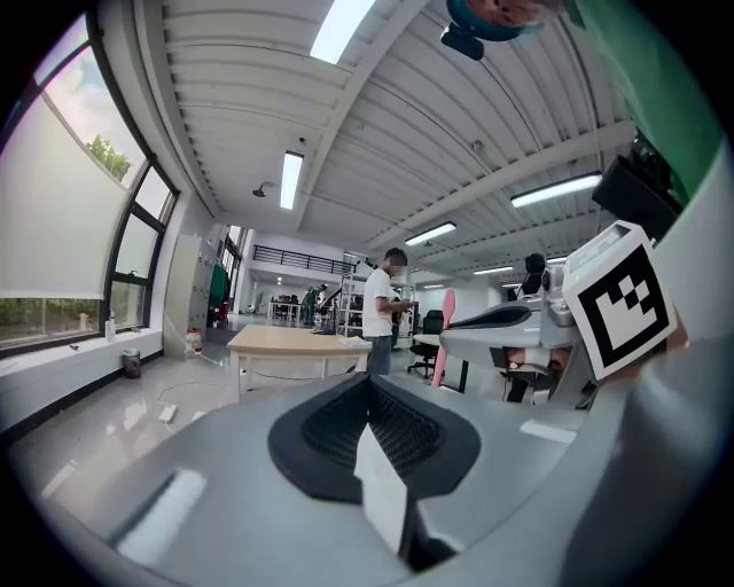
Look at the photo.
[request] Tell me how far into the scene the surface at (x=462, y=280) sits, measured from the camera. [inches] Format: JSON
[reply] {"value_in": 175.4}
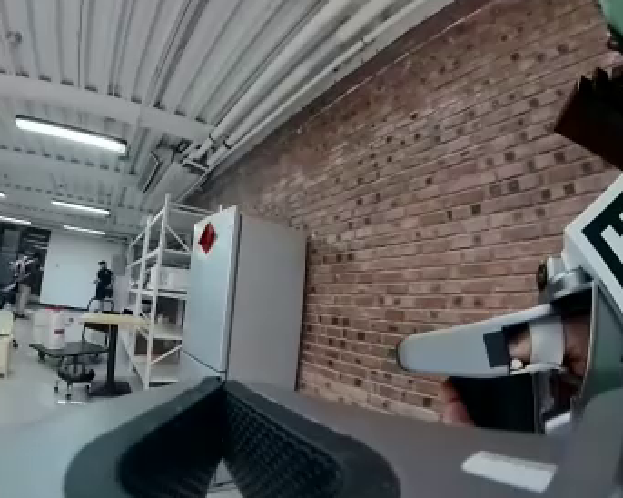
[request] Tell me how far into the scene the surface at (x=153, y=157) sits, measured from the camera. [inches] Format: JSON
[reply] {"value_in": 111.4}
